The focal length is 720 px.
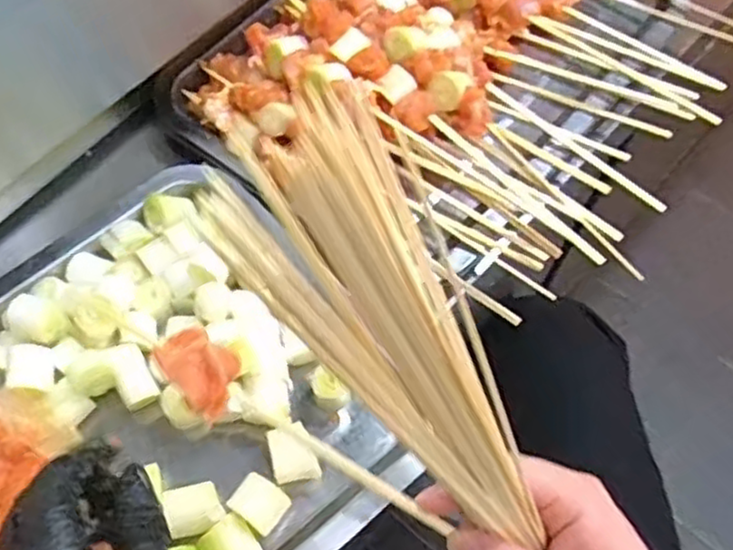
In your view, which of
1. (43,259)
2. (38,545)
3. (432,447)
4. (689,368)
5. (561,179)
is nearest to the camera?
(38,545)

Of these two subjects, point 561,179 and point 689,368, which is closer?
point 561,179

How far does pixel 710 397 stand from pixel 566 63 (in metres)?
0.913

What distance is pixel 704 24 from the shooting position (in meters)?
0.562

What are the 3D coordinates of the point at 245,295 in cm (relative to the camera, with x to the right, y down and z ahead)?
(-7.6, 1.3, 43.9)

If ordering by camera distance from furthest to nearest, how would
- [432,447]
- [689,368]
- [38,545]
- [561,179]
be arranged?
[689,368] > [561,179] > [432,447] > [38,545]

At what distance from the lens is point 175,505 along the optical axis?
1.218ft

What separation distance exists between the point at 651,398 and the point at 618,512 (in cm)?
104.2

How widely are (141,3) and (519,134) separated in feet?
0.929

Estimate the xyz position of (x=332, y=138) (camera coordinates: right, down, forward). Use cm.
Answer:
(-2.4, -8.7, 47.0)

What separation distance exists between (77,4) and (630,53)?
394mm

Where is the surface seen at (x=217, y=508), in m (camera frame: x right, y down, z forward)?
(-0.081, 0.126, 0.371)

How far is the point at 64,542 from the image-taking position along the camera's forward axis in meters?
0.265

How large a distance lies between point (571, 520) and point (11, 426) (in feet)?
0.956

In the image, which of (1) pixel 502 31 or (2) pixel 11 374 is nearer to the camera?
(2) pixel 11 374

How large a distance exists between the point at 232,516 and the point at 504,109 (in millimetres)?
321

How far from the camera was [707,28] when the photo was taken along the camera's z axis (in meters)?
0.559

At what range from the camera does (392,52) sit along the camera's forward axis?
479mm

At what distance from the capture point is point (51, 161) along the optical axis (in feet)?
1.610

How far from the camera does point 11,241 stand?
484 mm

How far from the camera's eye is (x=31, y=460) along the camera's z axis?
37.7 cm

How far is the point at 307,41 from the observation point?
491mm

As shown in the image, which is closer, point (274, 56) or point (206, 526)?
point (206, 526)
